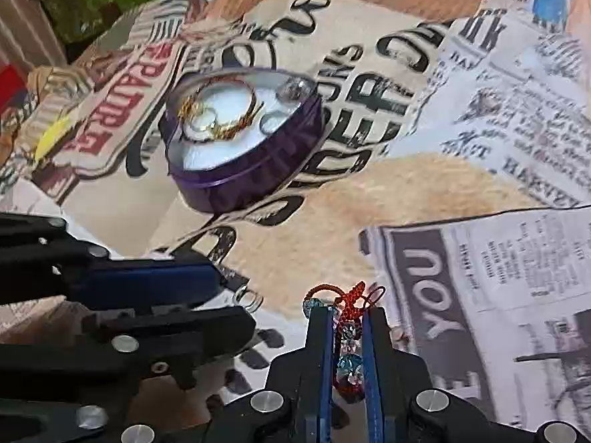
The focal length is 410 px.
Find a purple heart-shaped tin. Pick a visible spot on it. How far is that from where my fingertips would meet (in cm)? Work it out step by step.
Where the fingertips would meet: at (342, 333), depth ≈ 12.9 cm
Purple heart-shaped tin: at (246, 187), depth ≈ 22.3 cm
Ahead = object depth − fingertip depth = 22.3 − 12.9 = 9.4 cm
Right of the fingertips ≈ -5.2 cm
Down from the fingertips ≈ -5.4 cm
Total distance = √(ahead² + right² + down²) = √(9.4² + (-5.2)² + (-5.4)²) = 12.0 cm
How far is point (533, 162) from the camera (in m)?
0.20
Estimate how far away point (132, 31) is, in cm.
92.4
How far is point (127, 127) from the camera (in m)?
0.28
